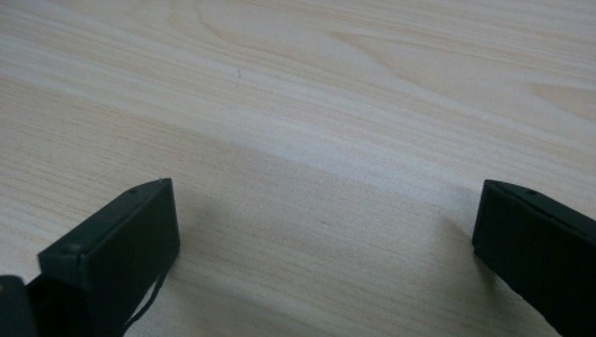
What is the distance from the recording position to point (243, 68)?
0.159 m

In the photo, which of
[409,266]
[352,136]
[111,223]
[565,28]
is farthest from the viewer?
[565,28]

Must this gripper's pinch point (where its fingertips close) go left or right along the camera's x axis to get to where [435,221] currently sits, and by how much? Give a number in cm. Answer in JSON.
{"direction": "right", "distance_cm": 4.6}

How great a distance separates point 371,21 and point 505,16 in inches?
3.08

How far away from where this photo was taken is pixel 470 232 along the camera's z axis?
4.73 inches

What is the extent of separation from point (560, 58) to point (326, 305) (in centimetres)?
17.5

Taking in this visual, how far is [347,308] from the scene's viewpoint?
0.357 feet

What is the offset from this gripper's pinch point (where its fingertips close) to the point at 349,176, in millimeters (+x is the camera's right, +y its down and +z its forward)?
(13, -3, 19)

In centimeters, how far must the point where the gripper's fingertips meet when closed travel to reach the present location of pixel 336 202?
1.7

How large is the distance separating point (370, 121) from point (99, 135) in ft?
0.417

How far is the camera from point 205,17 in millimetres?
177

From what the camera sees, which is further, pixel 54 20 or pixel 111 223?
pixel 54 20

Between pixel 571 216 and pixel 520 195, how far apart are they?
0.035 feet

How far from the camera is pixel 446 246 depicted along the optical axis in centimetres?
11.8

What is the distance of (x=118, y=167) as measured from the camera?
0.441ft

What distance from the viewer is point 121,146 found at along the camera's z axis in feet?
0.456

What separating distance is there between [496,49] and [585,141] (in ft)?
0.204

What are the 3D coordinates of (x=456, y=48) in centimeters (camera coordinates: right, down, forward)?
(8.6, -6.5, 16.4)

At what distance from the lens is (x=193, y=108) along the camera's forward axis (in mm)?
148

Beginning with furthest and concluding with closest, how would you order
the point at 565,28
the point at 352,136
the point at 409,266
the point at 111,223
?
1. the point at 565,28
2. the point at 352,136
3. the point at 409,266
4. the point at 111,223

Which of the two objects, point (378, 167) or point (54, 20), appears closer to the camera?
point (378, 167)

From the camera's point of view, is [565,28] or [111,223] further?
[565,28]

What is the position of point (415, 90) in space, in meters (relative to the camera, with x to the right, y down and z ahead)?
(0.059, -0.039, 0.152)

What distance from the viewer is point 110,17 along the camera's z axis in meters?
0.178

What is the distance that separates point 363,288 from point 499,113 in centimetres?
10.7

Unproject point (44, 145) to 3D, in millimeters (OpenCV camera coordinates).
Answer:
(-117, -11, 140)

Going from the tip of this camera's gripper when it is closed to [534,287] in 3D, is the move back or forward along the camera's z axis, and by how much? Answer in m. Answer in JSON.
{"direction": "back", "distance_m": 0.040}
